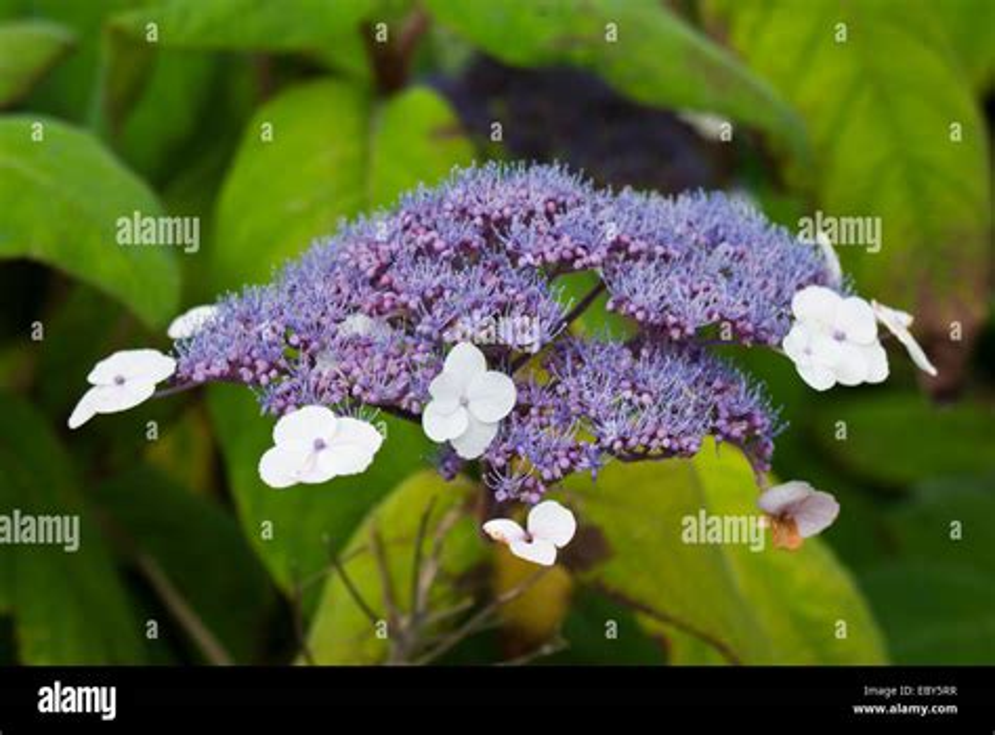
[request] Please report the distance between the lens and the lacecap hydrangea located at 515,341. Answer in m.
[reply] 0.637 m
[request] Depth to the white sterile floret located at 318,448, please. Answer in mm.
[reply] 612 mm
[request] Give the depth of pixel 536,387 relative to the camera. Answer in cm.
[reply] 63.9 cm
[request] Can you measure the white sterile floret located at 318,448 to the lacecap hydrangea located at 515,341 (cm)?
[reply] 5.5 cm
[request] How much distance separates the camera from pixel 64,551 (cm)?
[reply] 85.7 cm
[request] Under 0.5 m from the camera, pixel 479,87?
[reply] no
